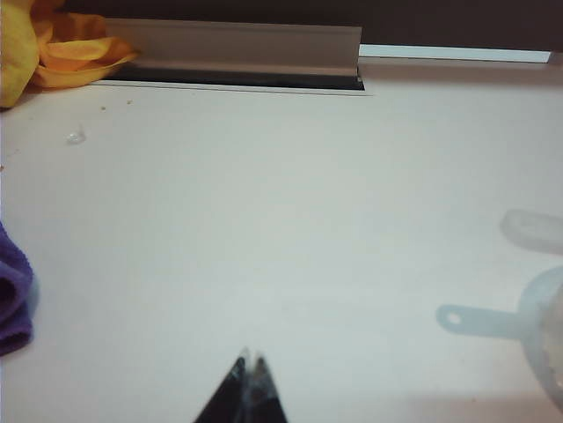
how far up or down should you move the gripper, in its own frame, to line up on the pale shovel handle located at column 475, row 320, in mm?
down 98
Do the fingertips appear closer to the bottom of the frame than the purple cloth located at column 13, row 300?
Yes
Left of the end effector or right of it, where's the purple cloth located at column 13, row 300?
left
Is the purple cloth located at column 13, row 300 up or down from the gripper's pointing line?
down
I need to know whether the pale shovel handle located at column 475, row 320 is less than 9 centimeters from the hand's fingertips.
No
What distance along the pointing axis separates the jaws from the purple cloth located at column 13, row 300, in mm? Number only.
107
